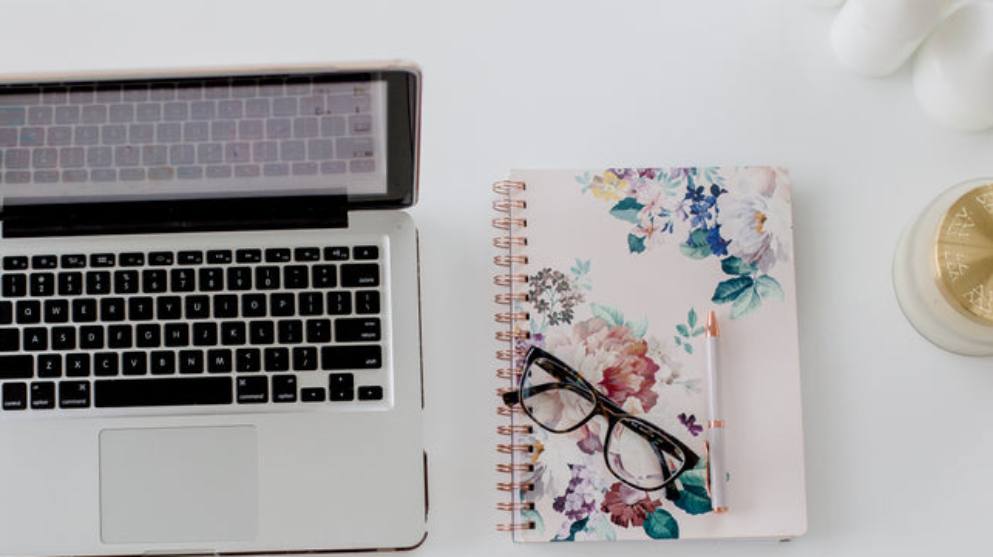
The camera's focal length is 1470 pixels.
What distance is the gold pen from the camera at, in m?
~0.954 meters
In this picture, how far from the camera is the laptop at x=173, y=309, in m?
~0.952 meters
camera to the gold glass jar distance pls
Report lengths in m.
~0.935 meters
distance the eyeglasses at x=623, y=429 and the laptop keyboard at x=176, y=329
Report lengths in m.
~0.298 meters
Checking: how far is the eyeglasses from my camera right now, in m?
~0.963 meters
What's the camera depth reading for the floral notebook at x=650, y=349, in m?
~0.968 meters
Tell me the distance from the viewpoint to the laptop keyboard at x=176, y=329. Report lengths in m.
~0.951 meters
